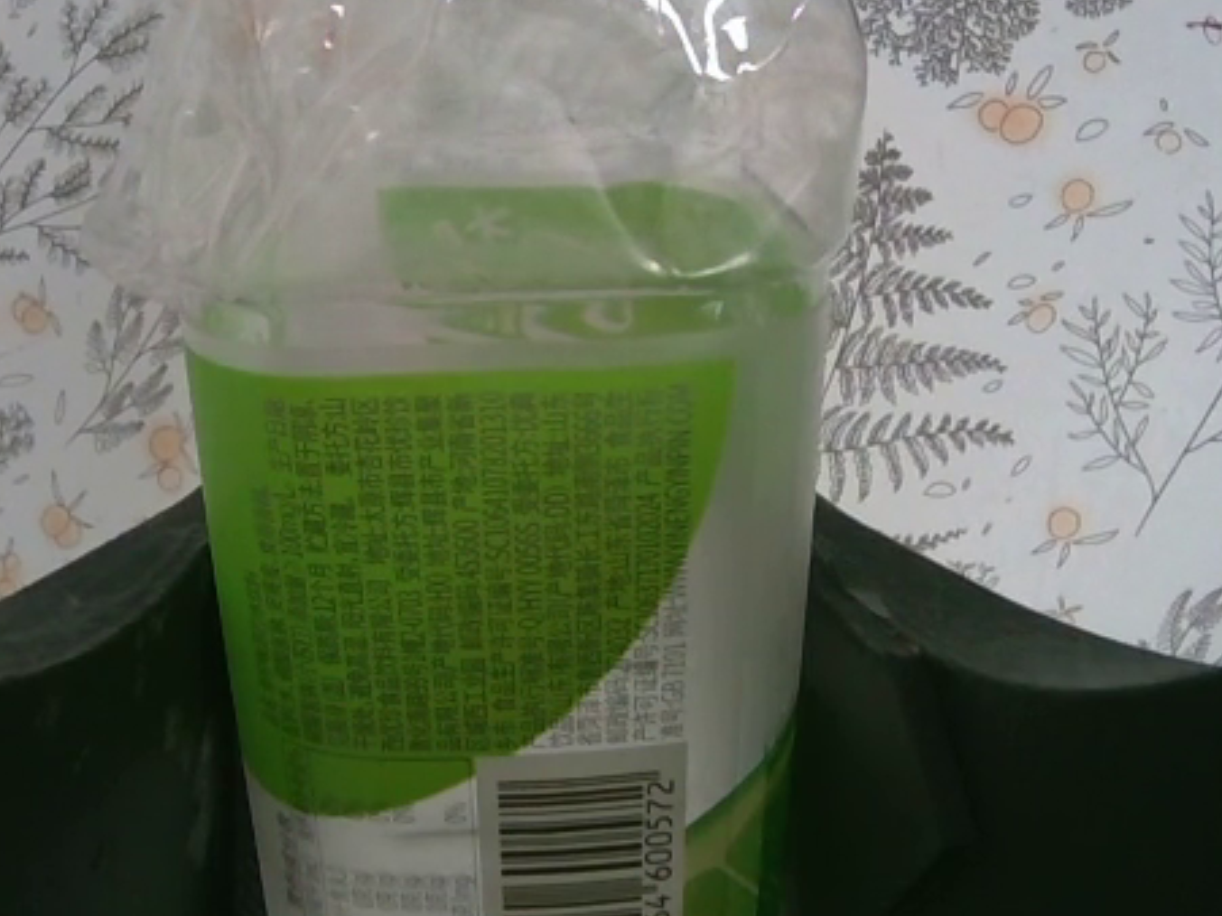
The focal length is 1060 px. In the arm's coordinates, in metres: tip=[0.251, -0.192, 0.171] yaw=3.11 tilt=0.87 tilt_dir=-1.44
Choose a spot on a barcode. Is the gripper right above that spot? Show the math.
Barcode: at (573, 855)
Where the gripper would land: (518, 447)
Gap right in the picture ≈ 0.017 m
Gap up in the picture ≈ -0.023 m
Picture right, in the arm's axes = (cos(yaw), sin(yaw)) = (cos(3.11), sin(3.11)) = (-1.000, 0.032)
Picture up, in the arm's axes = (-sin(yaw), cos(yaw)) = (-0.032, -1.000)
Move = gap right × picture right + gap up × picture up = 0.017 × (-1.000, 0.032) + (-0.023) × (-0.032, -1.000) = (-0.016, 0.024) m
Target = tip + move = (0.251, -0.192) + (-0.016, 0.024) = (0.235, -0.168) m
Length of the move = √((-0.016)² + 0.024²) = 0.029 m
Lined up (within 0.02 m)? 0.029 ≥ 0.02, so no
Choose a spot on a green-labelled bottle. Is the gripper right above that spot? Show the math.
Green-labelled bottle: at (470, 559)
Where the gripper would land: (518, 447)
Gap right in the picture ≈ 0.011 m (measured parallel to the ground, though from here the point appears left of the landing spot)
Gap up in the picture ≈ 0.002 m
Picture right, in the arm's axes = (cos(yaw), sin(yaw)) = (cos(3.11), sin(3.11)) = (-1.000, 0.032)
Picture up, in the arm's axes = (-sin(yaw), cos(yaw)) = (-0.032, -1.000)
Move = gap right × picture right + gap up × picture up = 0.011 × (-1.000, 0.032) + 0.002 × (-0.032, -1.000) = (-0.011, -0.002) m
Target = tip + move = (0.251, -0.192) + (-0.011, -0.002) = (0.240, -0.194) m
Length of the move = √((-0.011)² + (-0.002)²) = 0.011 m
Lined up (within 0.02 m)? 0.011 < 0.02, so yes
